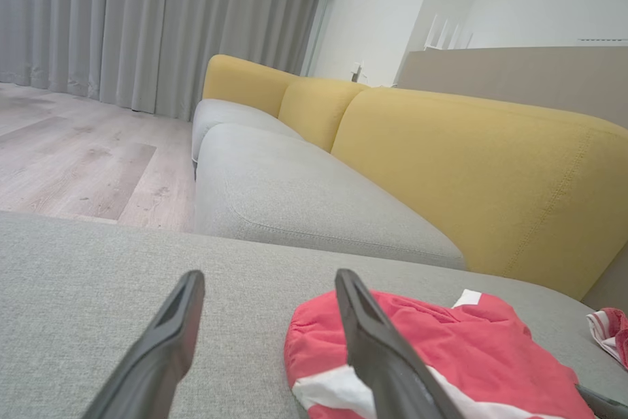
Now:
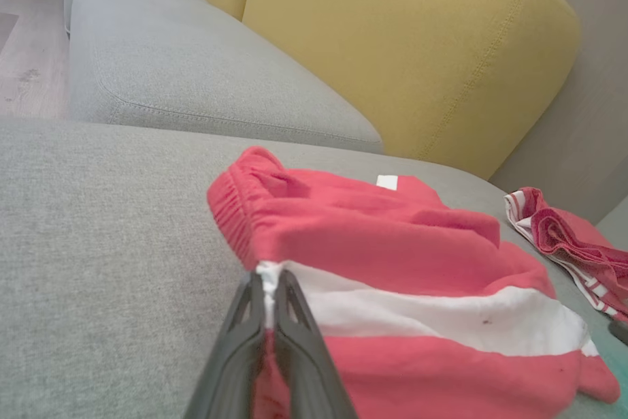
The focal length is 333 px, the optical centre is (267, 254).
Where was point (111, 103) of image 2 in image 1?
[238, 223]
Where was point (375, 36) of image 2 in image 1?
[452, 168]
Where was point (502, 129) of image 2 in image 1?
[589, 249]
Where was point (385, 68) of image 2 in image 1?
[463, 194]
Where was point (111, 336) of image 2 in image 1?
[276, 383]
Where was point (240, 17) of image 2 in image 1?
[329, 149]
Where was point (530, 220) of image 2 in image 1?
[615, 339]
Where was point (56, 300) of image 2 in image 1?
[242, 356]
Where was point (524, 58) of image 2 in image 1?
[600, 187]
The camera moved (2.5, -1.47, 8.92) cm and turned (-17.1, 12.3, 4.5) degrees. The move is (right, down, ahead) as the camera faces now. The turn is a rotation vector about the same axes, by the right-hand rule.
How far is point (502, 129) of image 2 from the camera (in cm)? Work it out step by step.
Match in image 1: (589, 249)
Lens distortion: too large to triangulate
Depth by eye ≈ 68.5 cm
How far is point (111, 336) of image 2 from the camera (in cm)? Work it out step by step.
Match in image 1: (276, 383)
Lens distortion: small
With the camera's turn undone = (276, 383) rotated by (17.1, -12.3, -4.5) degrees = (211, 280)
Parallax in x = 211 - 111 = 100 px
Pixels from centre = 211 - 267 = -56 px
Depth = (focal length · move right - pixels from centre · move ahead) / parallax = (333 · 2.5 - (-56) · 8.92) / 100 = (832.5 - (-499.52)) / 100 = 1332.02 / 100 = 13.3 cm
